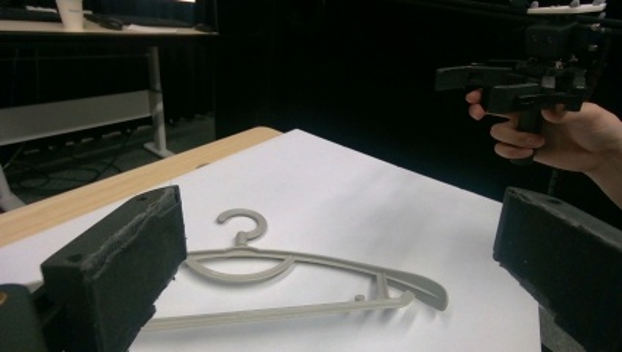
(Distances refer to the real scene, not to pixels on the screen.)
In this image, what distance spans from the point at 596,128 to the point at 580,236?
0.35 m

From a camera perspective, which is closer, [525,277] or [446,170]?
[525,277]

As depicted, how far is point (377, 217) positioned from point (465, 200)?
19.2 cm

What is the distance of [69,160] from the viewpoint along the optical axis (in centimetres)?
178.0

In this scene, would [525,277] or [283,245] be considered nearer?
[525,277]

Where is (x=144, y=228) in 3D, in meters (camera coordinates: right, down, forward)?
(-0.037, 0.011, 0.070)

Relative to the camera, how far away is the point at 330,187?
0.54 meters

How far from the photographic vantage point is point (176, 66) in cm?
221.3

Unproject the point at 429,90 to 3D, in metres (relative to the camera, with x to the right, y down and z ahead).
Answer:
(0.375, -0.274, 1.012)

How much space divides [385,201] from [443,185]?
151mm

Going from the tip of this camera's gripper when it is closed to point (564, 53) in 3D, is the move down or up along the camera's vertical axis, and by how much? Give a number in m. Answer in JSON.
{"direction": "up", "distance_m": 0.129}

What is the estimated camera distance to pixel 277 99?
151.9 centimetres

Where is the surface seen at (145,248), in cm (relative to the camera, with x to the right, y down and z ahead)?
(-3.7, 1.6, 7.1)

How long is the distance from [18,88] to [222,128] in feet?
3.13

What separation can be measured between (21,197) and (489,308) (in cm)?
190.7

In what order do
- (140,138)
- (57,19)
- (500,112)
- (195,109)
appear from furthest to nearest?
(195,109), (140,138), (57,19), (500,112)

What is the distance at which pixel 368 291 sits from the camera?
357 millimetres

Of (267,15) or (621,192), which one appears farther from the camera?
(267,15)

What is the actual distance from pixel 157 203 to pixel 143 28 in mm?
1488

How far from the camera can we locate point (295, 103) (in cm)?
144.4

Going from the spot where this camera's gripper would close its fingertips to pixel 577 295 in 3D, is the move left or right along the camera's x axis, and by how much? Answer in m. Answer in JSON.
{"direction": "right", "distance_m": 0.047}

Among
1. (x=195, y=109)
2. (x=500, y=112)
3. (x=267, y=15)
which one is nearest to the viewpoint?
(x=500, y=112)

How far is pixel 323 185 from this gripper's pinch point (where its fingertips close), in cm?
42.6

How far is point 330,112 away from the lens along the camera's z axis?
1.30 m

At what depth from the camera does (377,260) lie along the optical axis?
401mm

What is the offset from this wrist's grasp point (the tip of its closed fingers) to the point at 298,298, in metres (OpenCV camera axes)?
(-0.023, 0.122, 0.222)

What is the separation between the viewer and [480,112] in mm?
369
